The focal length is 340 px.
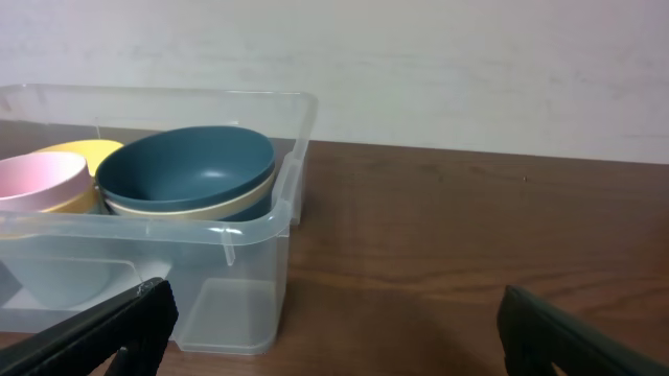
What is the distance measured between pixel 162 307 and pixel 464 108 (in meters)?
0.571

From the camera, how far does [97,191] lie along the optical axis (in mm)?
286

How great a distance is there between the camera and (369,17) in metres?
0.500

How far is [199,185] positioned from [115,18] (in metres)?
0.367

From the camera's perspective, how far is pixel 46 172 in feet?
0.898

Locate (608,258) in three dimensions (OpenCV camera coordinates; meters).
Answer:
(0.307, 0.079, 0.371)

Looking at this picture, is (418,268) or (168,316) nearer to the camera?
(168,316)

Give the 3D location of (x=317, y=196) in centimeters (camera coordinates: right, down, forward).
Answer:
(-2.0, 1.4, 46.8)

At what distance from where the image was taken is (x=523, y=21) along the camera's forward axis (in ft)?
1.628

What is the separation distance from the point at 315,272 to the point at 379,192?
7.09 inches

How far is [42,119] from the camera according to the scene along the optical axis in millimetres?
436

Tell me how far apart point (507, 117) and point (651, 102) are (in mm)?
216

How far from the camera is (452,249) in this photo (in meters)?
0.381

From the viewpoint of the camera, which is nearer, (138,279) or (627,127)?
(138,279)

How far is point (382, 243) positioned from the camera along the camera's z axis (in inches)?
15.18

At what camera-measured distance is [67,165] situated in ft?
0.917

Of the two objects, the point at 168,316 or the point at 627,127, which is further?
the point at 627,127
